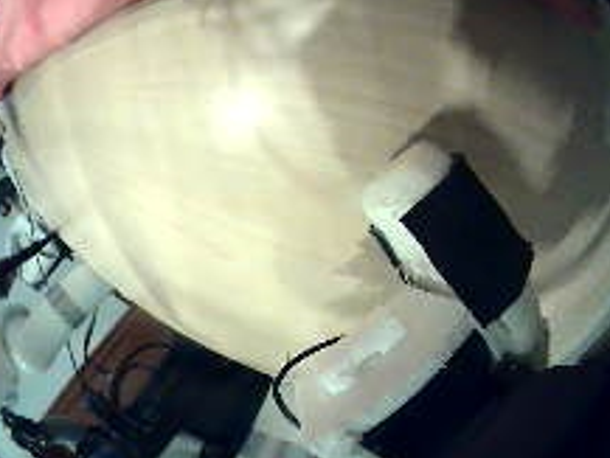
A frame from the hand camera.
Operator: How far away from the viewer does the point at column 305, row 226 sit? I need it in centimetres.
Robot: 7 cm.
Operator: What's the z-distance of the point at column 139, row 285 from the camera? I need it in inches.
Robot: 8 in.
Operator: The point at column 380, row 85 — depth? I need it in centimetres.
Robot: 4 cm.
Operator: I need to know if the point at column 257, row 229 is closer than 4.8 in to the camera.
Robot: Yes.
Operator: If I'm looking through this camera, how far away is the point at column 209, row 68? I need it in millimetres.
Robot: 43 mm.
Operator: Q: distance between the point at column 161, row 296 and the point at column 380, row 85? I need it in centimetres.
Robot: 24 cm.
